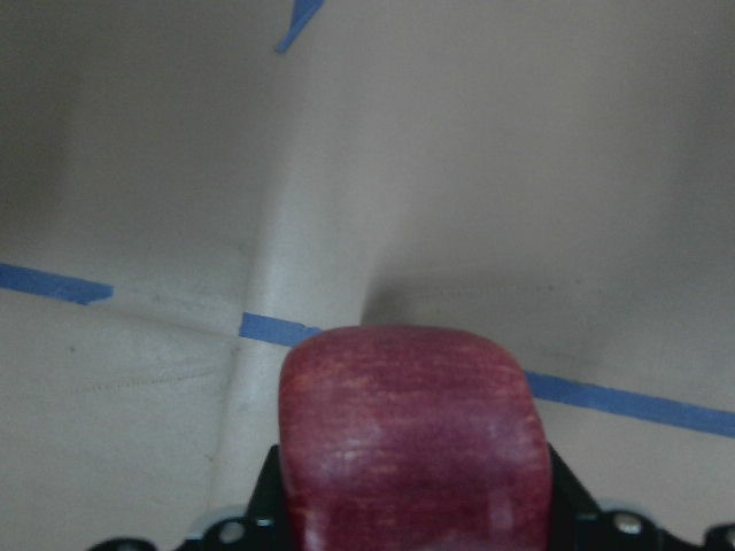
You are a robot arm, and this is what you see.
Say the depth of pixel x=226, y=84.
around 7.3 inches
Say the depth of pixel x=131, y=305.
around 8.1 inches
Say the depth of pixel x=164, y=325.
around 8.1 inches
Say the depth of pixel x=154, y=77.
around 7.3 inches
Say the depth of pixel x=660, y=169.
around 7.2 inches
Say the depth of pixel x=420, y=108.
around 7.2 inches
